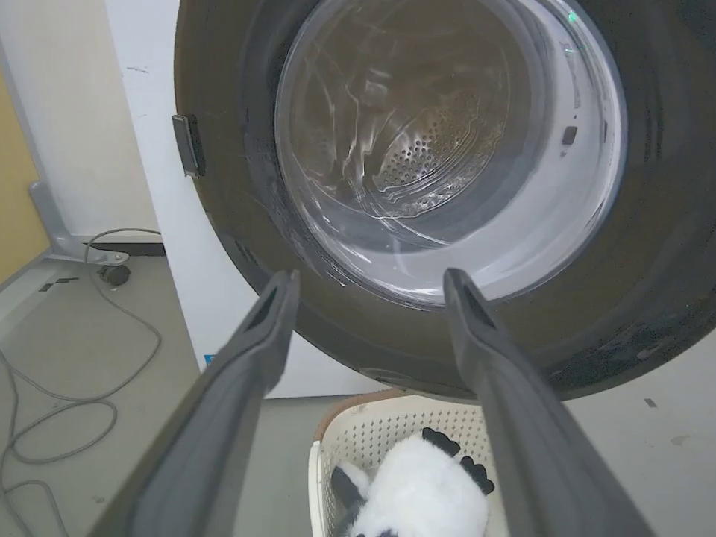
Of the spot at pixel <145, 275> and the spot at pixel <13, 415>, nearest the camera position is the spot at pixel <13, 415>.
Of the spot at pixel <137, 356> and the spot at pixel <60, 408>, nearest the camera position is the spot at pixel <60, 408>.
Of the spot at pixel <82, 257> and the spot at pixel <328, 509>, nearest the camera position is the spot at pixel <328, 509>.
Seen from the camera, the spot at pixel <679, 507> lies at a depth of 507 millimeters.
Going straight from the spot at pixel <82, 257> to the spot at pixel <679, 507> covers 1342 millimeters.
